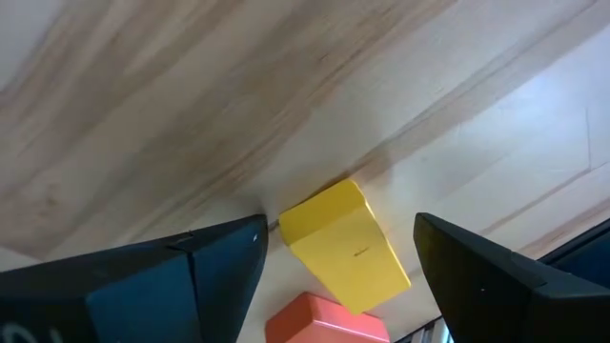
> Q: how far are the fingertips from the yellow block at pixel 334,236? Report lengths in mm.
Distance from the claw tips to the yellow block at pixel 334,236 is estimated at 9 mm.
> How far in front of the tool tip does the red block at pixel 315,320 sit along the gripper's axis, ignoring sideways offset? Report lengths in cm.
The gripper's remaining advance to be level with the red block at pixel 315,320 is 0.6 cm.
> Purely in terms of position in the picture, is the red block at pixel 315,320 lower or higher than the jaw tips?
In the picture, the red block at pixel 315,320 appears lower than the jaw tips.
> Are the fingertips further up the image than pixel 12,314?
Yes.
